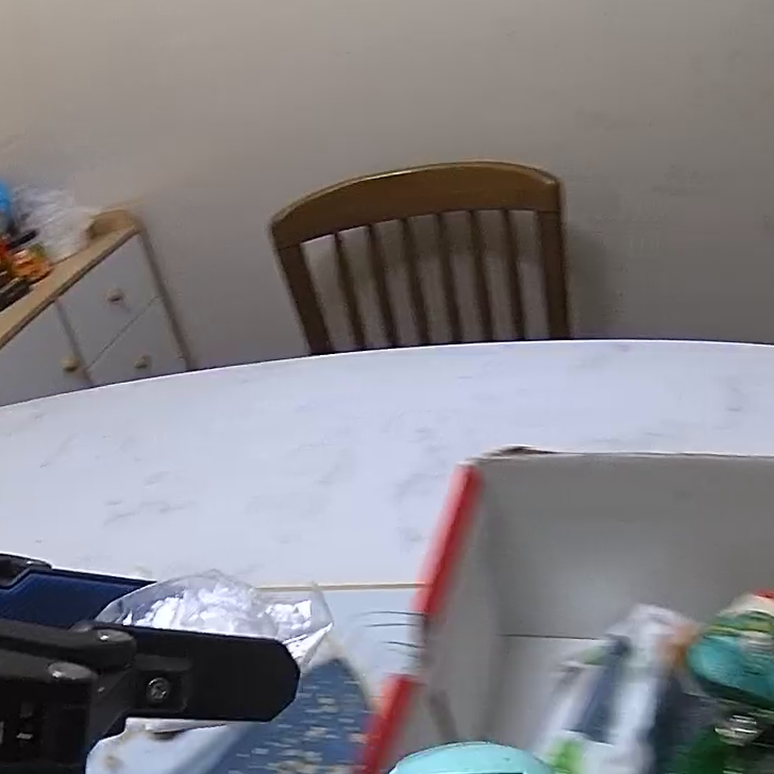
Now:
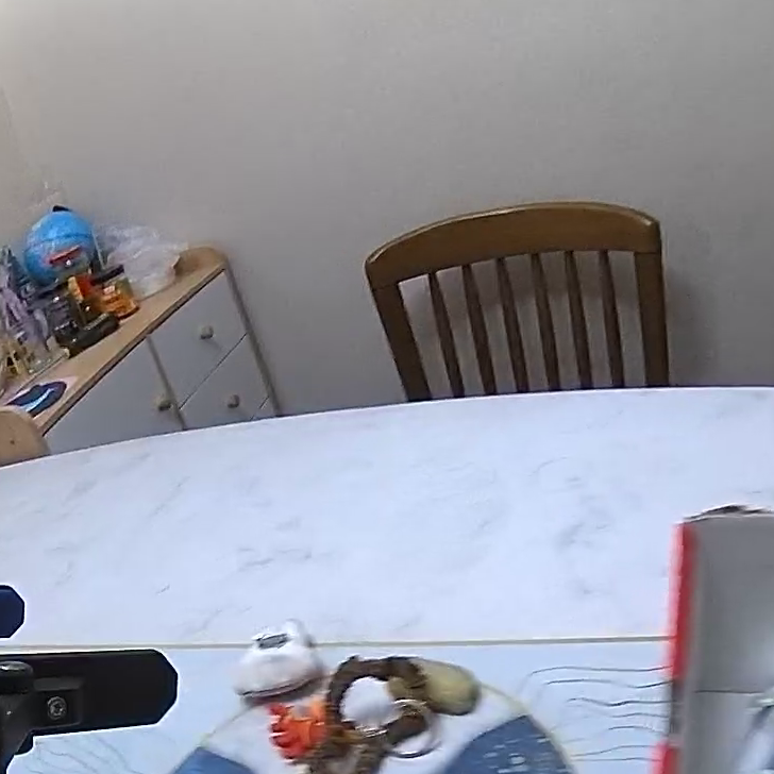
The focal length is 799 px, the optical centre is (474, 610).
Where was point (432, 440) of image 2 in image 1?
[305, 393]
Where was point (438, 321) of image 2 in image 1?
[342, 280]
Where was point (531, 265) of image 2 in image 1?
[434, 224]
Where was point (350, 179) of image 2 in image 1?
[261, 141]
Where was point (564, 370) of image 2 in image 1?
[466, 327]
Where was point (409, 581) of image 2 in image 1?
[255, 530]
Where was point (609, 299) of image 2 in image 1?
[511, 257]
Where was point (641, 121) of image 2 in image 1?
[550, 82]
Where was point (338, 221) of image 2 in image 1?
[249, 183]
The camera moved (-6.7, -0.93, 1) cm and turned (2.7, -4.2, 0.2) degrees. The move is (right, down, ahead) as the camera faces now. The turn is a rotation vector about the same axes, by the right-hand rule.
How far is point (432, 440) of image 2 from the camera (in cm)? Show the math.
Match in image 1: (305, 393)
Lens distortion: too large to triangulate
Estimated depth: about 65.5 cm
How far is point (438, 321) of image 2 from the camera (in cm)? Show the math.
Match in image 1: (342, 280)
Lens distortion: too large to triangulate
Estimated depth: about 122.1 cm
